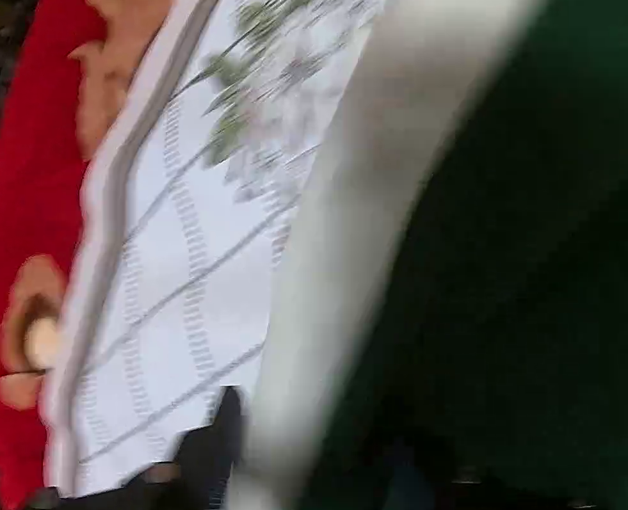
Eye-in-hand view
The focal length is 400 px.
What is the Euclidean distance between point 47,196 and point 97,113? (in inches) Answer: 2.9 inches
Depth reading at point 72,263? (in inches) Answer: 9.0 inches
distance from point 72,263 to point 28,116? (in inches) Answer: 5.9 inches
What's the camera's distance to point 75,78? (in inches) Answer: 9.3 inches
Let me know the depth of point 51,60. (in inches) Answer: 9.7 inches
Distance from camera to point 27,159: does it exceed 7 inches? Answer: yep
